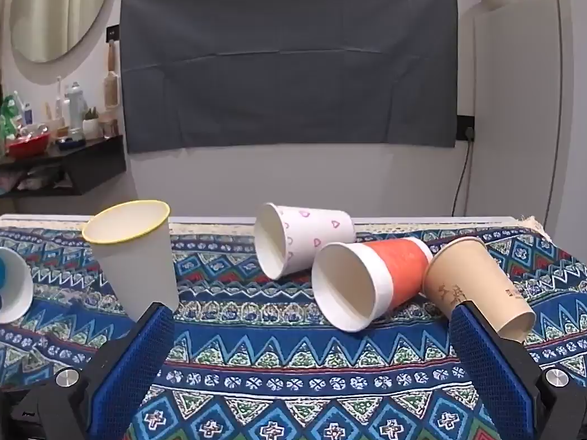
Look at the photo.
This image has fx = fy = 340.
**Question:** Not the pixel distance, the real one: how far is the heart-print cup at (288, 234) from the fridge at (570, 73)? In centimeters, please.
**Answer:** 70.6 cm

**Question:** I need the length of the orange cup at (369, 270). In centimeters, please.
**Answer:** 9.3 cm

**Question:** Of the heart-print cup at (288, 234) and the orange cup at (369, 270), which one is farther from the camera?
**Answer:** The heart-print cup

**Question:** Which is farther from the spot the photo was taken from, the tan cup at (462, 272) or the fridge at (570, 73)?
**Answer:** The fridge

